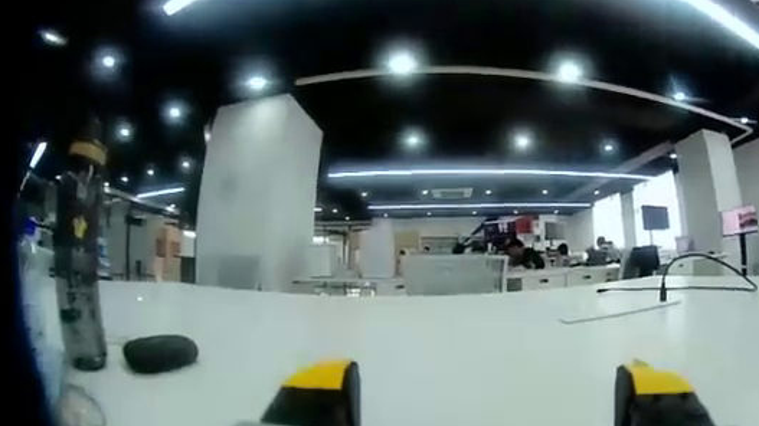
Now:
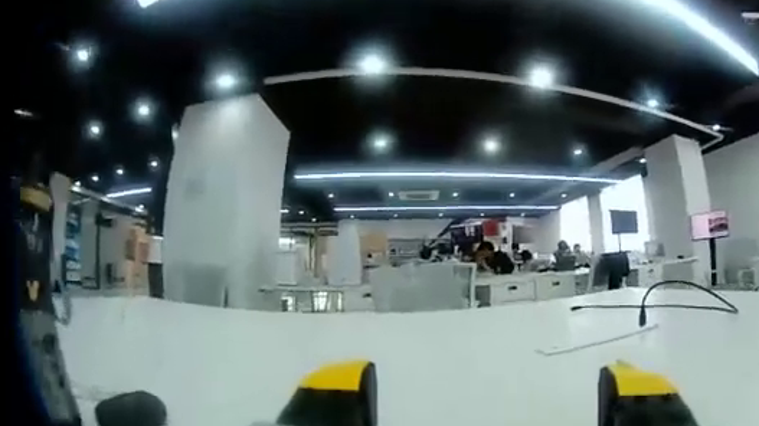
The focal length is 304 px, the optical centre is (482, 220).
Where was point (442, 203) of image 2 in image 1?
[476, 201]
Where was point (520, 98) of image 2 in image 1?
[548, 94]
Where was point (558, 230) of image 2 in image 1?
[591, 228]
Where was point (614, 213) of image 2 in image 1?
[645, 209]
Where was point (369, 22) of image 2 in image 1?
[395, 22]
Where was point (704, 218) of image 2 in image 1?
[735, 213]
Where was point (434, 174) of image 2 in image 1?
[466, 172]
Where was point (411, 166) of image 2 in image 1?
[443, 164]
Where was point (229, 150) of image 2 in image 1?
[262, 149]
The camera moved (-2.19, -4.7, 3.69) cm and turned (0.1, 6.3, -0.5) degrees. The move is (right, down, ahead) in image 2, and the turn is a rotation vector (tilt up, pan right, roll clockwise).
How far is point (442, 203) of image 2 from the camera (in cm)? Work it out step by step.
Same point in image 1: (476, 201)
Lens distortion: small
Corrected for the turn = (476, 201) rotated by (-0.1, -6.3, 0.5) degrees = (443, 201)
Shift in y = 201 - 203 = -2 px, too small to triangulate
Depth by eye ≈ 561.3 cm
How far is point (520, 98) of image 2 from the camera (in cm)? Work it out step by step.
Same point in image 1: (548, 94)
Lens distortion: too large to triangulate
Depth by eye ≈ 352.3 cm
